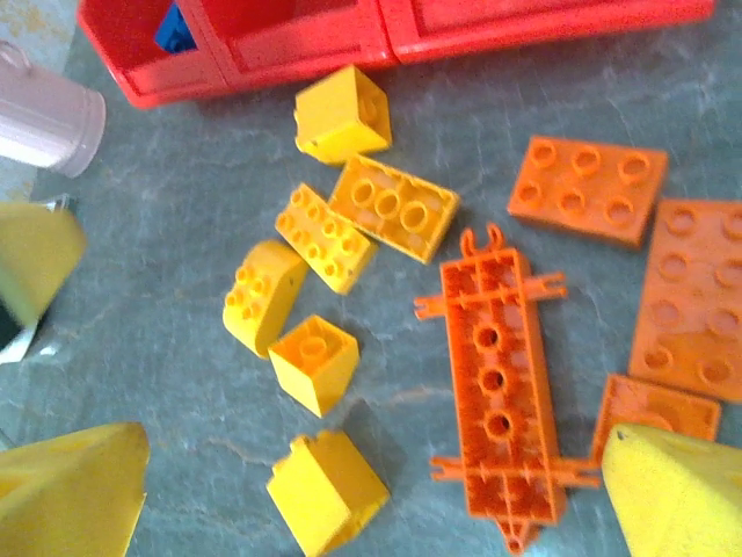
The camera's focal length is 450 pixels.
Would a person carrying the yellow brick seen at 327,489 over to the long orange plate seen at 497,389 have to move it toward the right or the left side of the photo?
right
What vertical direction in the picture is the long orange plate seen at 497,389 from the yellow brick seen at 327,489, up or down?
up
